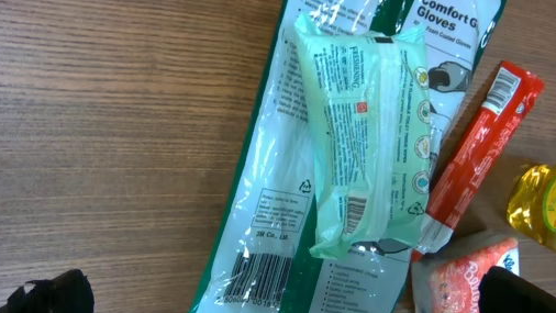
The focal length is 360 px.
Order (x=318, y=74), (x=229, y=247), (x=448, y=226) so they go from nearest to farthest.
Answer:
(x=318, y=74), (x=229, y=247), (x=448, y=226)

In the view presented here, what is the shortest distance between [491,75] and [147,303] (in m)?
0.271

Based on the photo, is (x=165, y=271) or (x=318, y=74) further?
(x=165, y=271)

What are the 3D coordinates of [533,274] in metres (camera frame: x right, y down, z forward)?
(0.214, 0.098, 0.283)

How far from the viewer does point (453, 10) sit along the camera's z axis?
0.211 m

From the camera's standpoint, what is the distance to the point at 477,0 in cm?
21.5

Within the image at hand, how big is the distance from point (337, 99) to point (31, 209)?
6.52 inches

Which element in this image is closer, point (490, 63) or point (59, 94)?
point (59, 94)

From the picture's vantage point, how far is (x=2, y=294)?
7.43 inches

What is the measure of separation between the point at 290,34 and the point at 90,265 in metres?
0.165

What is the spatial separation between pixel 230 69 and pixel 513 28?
204 mm

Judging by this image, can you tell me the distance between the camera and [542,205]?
9.42 inches

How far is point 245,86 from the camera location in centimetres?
20.5

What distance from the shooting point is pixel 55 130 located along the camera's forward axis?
0.607ft

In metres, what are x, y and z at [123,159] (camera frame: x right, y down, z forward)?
(-0.082, 0.002, 0.195)

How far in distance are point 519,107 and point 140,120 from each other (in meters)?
0.243

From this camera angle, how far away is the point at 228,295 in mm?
201

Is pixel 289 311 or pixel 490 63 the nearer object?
pixel 289 311

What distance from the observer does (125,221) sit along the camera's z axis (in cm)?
19.9

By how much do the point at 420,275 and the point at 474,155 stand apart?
90 millimetres

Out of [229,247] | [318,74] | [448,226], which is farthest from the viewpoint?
[448,226]

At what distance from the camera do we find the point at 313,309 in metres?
0.220

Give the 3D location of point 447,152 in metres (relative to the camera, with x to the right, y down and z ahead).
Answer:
(0.119, -0.003, 0.243)
